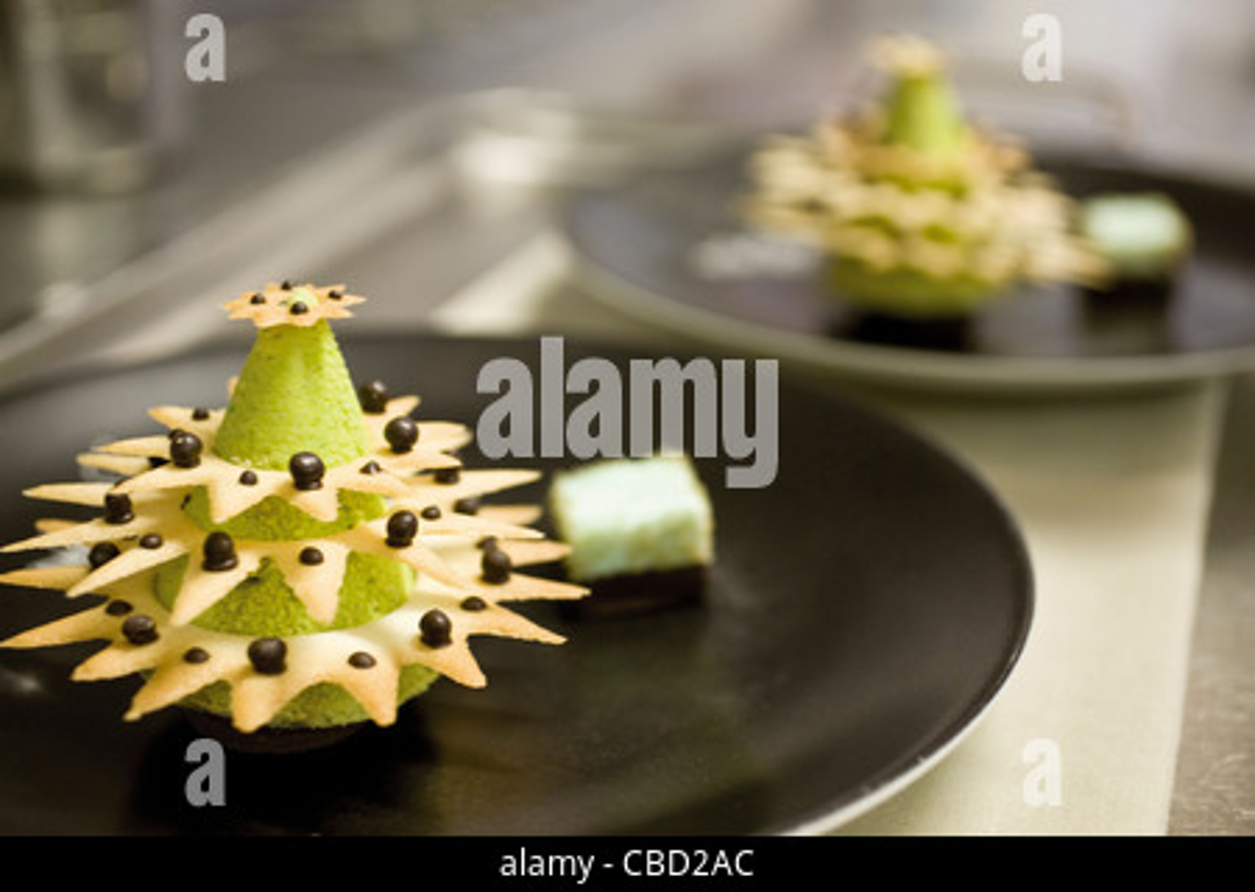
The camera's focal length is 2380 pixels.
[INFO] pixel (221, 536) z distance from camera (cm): 41.7
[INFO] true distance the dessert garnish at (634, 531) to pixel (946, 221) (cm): 16.1
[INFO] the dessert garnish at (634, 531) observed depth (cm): 48.4
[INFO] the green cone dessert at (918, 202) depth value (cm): 61.0
